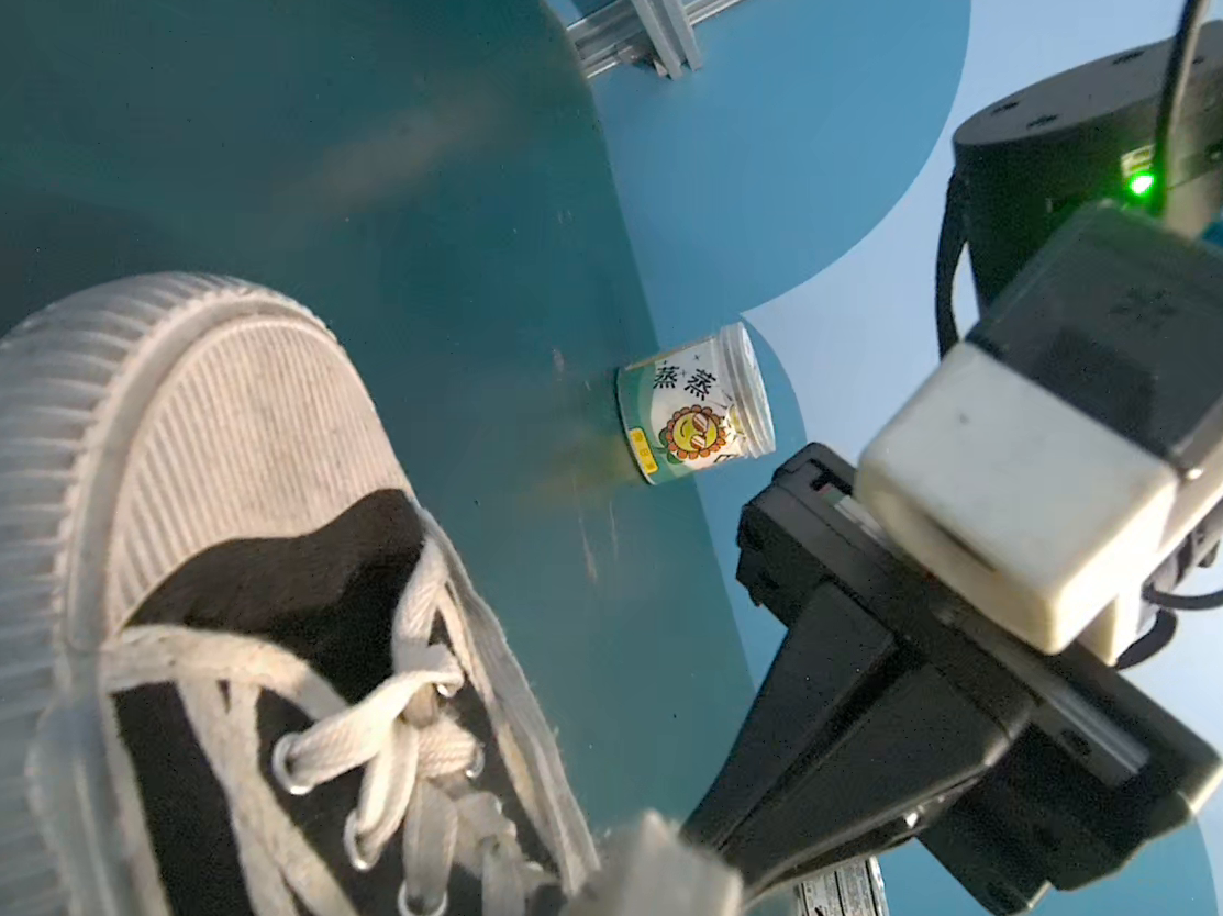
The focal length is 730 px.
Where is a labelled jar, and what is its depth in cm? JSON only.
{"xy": [698, 419], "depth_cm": 45.3}
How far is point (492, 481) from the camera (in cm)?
27.5
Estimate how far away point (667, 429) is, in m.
0.460
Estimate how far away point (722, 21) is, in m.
0.622
